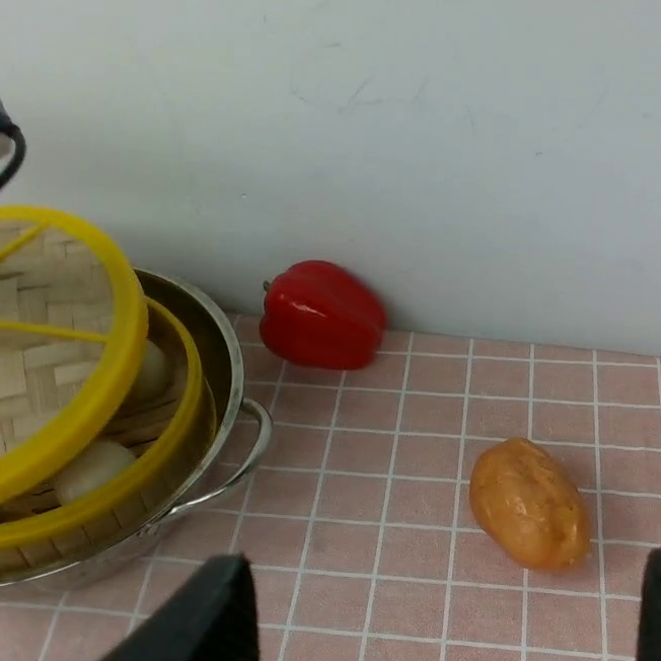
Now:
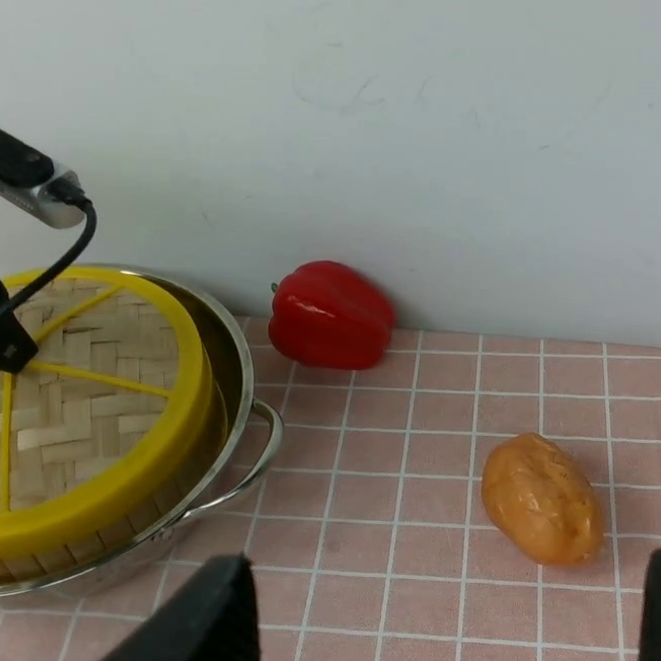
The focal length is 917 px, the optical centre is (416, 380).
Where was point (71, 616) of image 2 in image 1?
[54, 610]
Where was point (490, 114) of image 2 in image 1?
[487, 118]
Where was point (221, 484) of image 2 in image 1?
[209, 480]
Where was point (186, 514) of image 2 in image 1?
[172, 510]
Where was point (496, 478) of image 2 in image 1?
[484, 481]
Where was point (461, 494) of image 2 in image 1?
[449, 496]
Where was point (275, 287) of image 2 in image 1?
[267, 285]
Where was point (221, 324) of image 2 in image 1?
[210, 320]
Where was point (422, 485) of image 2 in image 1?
[410, 486]
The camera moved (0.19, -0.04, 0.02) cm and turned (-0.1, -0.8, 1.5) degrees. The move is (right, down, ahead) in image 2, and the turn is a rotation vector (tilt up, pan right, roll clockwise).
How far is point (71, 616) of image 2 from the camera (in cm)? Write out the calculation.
Match in image 1: (54, 610)
Lens distortion: small
With the camera's turn undone = (54, 610) rotated by (0.1, 0.8, -1.5) degrees = (75, 616)
Disparity in x = 75 - 71 = 4 px, too small to triangulate
Depth ≈ 58.0 cm
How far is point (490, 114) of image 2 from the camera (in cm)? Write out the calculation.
Match in image 1: (487, 118)
Lens distortion: small
With the camera's turn undone = (487, 118) rotated by (0.1, 0.8, -1.5) degrees = (493, 114)
Disparity in x = 493 - 490 = 3 px, too small to triangulate
Depth ≈ 59.3 cm
